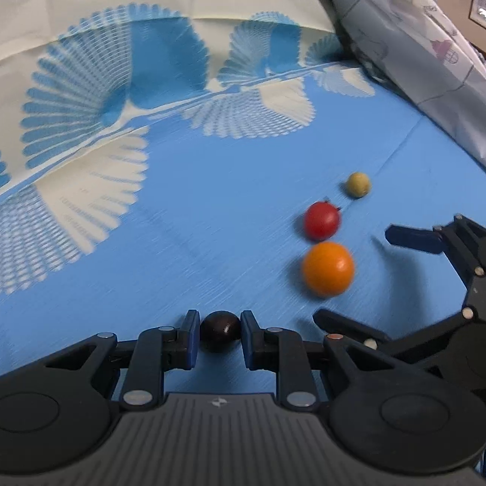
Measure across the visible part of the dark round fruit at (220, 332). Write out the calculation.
True size: about 2.3 cm
Endpoints: (220, 310), (220, 351)
Size in the image = 351 - 310 = 41 px
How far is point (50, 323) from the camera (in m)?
0.157
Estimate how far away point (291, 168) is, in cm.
27.5
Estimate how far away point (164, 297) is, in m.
0.180
